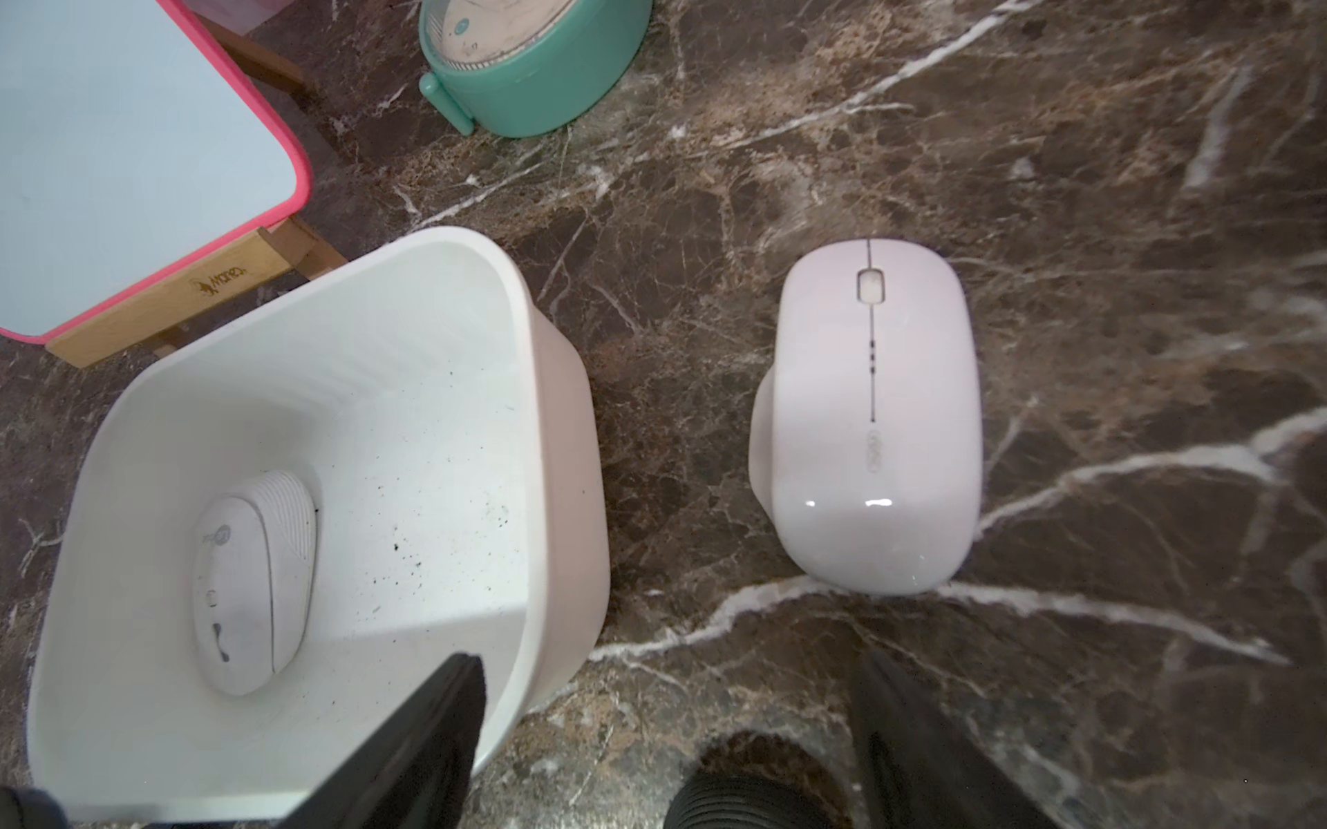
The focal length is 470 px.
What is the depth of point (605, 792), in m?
0.165
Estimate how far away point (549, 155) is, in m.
0.250
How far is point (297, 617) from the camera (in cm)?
22.1
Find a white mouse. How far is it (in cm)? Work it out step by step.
Location: (868, 398)
Edges: (863, 591), (870, 239)
Apparent span = √((870 − 863)² + (591 − 239)²) = 352 px
Actual span ≈ 10.8 cm
Distance = focal length × actual span / apparent span = 470 × 10.8 / 352 = 14.4 cm
